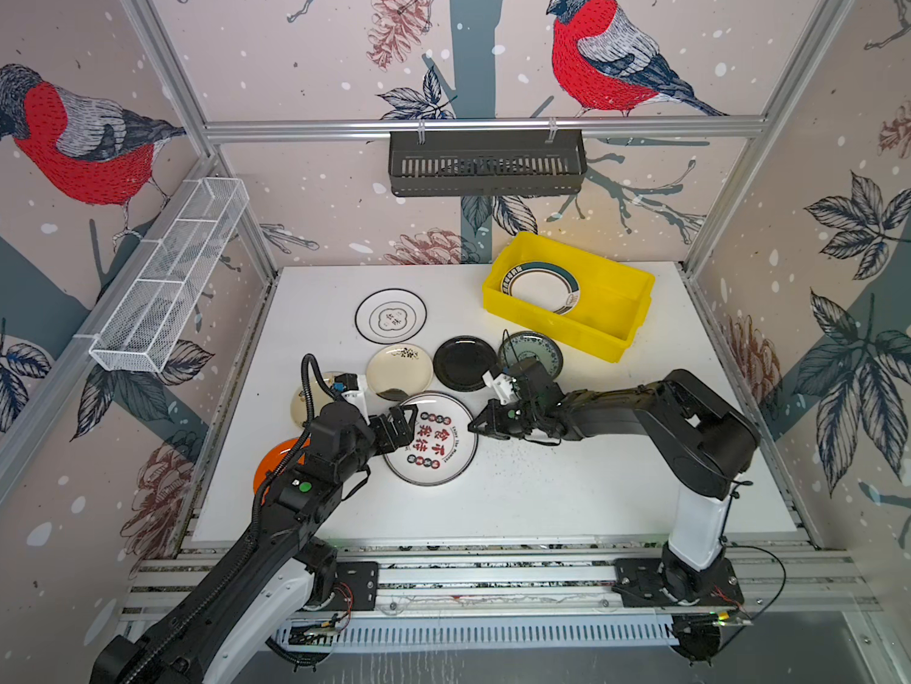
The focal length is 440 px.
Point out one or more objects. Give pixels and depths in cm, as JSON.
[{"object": "white plate green red rim", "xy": [551, 285], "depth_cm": 118.1}, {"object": "white plate thin green rim", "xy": [385, 316], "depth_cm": 113.9}]
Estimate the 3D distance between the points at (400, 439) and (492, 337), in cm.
42.2
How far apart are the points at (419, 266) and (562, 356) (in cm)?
48.7
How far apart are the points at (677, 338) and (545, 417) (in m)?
0.528
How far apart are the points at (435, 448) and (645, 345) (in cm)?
57.0
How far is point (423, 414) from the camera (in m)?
0.948
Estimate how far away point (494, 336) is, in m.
1.105
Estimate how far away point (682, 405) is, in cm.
57.3
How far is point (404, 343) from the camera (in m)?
1.072
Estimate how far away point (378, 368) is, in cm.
102.8
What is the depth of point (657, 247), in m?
1.236
